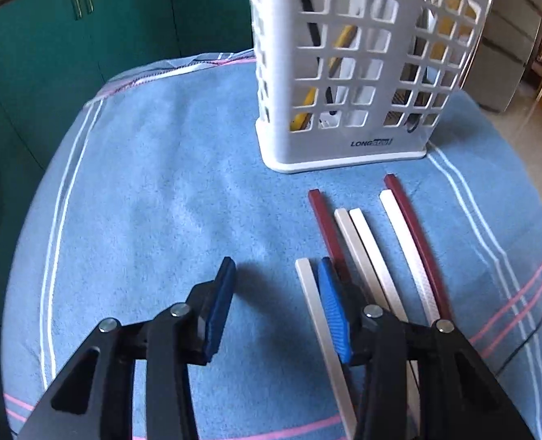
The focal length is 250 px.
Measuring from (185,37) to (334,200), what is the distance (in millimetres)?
1405

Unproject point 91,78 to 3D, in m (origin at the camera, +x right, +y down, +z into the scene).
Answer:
(-0.530, -0.398, 0.496)

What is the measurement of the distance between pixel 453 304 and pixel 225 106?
22.1 centimetres

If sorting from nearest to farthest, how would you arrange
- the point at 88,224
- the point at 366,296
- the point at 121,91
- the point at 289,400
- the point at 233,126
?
the point at 289,400 < the point at 366,296 < the point at 88,224 < the point at 233,126 < the point at 121,91

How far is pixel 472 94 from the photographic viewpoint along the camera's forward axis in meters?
1.06

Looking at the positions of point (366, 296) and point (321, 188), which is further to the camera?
point (321, 188)

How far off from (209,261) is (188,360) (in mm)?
64

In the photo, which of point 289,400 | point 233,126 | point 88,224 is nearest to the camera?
point 289,400

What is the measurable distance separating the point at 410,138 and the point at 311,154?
74mm

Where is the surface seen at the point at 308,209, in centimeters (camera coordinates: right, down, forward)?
(2.2, -0.6, 14.3)

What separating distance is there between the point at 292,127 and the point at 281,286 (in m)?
0.08

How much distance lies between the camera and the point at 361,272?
121 mm

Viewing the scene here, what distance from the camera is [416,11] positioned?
2.69 inches

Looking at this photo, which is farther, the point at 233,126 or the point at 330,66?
the point at 233,126

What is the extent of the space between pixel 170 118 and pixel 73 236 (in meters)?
0.12

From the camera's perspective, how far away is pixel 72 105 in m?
0.45

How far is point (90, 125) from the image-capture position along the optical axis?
19.2cm

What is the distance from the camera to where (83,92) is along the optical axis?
47.9cm

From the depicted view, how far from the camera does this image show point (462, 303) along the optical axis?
10.7 centimetres

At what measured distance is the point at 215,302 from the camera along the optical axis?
87 millimetres

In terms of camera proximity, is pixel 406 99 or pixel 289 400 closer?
pixel 289 400

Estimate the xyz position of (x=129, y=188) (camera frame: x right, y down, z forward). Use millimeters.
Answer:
(-97, -20, 151)

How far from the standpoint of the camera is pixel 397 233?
13.0cm
